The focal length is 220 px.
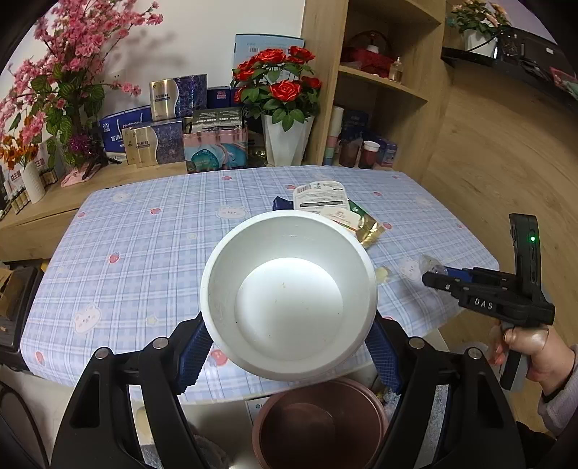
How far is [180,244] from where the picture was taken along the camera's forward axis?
1.298 ft

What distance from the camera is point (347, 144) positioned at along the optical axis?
78.3cm

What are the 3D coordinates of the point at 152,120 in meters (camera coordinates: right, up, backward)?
(-0.527, 0.467, -0.658)

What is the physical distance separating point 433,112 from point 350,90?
40.5cm

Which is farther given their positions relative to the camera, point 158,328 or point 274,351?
point 158,328

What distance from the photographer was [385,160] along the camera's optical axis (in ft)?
2.886

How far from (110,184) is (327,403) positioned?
39.66 inches

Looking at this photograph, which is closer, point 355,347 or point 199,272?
point 355,347

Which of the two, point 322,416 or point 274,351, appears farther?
point 322,416

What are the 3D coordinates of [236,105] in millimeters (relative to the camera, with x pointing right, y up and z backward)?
(-197, 522, -738)

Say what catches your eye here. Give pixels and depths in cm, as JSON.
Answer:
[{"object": "checked table", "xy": [145, 235], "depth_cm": 40.0}, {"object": "white foam bowl", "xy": [289, 307], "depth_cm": 11.8}, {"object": "brown bin", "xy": [318, 422], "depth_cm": 47.2}]

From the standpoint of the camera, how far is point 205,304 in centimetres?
8.9

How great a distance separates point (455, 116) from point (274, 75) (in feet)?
2.397

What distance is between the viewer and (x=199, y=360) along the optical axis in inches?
3.10

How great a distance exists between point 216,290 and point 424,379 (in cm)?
9.6

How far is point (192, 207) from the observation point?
19.10 inches

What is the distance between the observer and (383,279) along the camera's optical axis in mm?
376

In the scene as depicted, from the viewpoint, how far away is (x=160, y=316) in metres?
0.279
